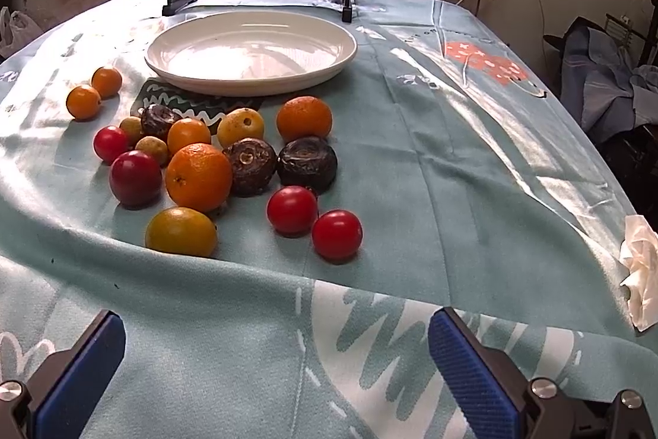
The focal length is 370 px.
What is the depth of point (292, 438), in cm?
13.1
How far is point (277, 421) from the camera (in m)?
0.137
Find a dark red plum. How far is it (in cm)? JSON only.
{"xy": [135, 179], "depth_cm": 23.6}
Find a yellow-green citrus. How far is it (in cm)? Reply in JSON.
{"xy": [181, 232], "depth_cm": 20.1}
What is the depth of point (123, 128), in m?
0.297
